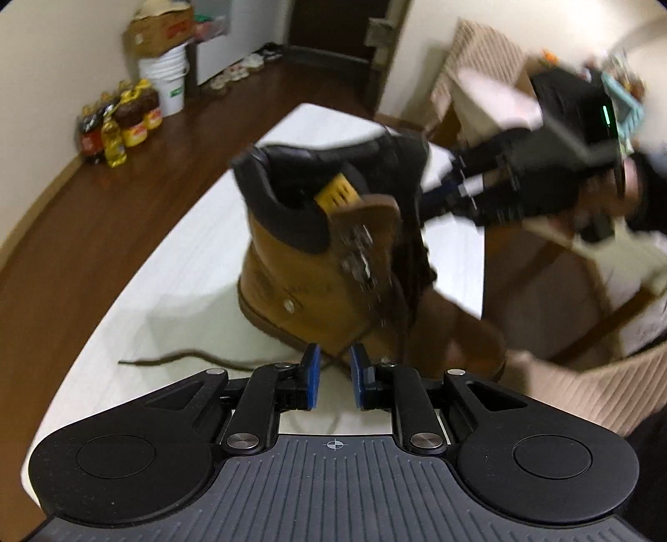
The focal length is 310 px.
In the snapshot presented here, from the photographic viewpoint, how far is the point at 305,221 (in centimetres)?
17.5

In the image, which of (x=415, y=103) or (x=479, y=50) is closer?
(x=479, y=50)

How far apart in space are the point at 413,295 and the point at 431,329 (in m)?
0.041

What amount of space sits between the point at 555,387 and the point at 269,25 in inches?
130.09

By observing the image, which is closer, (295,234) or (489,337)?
(295,234)

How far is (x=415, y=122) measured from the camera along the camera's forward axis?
1877 mm

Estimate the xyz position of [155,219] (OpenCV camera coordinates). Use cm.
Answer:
(-74.7, -23.6, 115.4)

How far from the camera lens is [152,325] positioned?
27.7 cm

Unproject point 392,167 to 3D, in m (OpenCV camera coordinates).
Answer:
(0.043, -0.079, 0.220)

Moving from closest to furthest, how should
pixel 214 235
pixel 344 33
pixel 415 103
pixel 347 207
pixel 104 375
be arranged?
pixel 347 207 → pixel 104 375 → pixel 214 235 → pixel 415 103 → pixel 344 33

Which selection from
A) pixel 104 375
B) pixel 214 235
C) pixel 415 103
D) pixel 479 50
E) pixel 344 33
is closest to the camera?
pixel 104 375

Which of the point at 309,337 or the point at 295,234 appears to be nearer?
the point at 295,234

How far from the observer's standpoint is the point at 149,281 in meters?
0.305

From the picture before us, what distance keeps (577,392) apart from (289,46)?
11.629ft

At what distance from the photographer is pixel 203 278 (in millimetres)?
320

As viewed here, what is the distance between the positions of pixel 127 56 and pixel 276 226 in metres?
2.191

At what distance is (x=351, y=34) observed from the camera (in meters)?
2.400

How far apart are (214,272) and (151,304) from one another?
0.080 metres

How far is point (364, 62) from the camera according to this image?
262.1cm

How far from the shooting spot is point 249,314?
11.30 inches

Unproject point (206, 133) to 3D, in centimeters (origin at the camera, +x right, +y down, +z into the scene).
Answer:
(-71.9, -80.4, 154.5)

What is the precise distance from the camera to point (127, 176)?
1269mm

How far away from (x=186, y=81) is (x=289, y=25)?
5.030ft
